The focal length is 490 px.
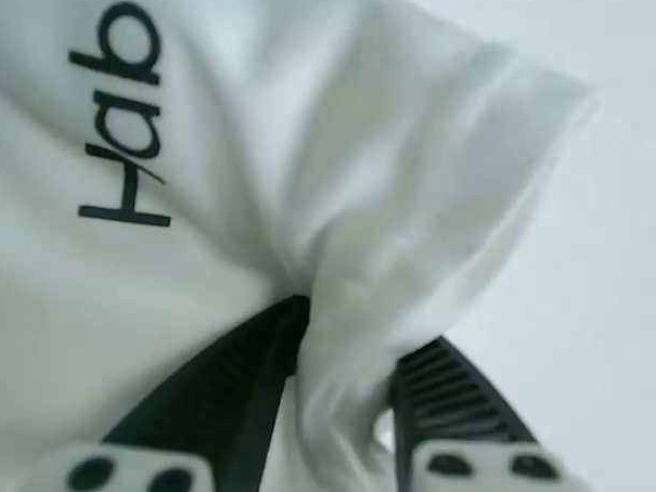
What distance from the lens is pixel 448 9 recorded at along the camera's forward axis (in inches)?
4.97

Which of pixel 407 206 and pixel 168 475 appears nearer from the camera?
pixel 168 475

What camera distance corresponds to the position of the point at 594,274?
0.146 meters

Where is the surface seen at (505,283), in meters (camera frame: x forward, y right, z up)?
(0.140, 0.051, -0.011)

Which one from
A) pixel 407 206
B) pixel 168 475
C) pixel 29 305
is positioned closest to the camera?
pixel 168 475

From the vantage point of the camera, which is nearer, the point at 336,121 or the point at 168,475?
the point at 168,475

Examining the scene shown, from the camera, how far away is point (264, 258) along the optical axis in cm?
13.5

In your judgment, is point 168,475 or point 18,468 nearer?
point 168,475

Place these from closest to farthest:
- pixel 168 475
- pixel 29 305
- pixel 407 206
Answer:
pixel 168 475, pixel 29 305, pixel 407 206

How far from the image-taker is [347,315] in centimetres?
13.0

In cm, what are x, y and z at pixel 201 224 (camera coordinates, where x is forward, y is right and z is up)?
(12.8, -3.3, 0.6)

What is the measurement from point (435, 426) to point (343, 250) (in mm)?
49

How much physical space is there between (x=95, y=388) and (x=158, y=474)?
0.131 ft

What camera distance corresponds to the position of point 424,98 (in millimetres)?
129

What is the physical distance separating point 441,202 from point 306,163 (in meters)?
0.038

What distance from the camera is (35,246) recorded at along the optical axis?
106 millimetres

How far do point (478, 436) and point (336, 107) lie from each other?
84 millimetres

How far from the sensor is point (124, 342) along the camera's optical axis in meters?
0.115

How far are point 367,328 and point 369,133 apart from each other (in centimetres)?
5.1

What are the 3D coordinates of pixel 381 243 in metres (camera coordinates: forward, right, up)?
(0.129, 0.014, 0.001)

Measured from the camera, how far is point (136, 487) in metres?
0.082

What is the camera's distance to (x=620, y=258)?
0.483 feet

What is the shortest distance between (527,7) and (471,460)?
11.5 centimetres
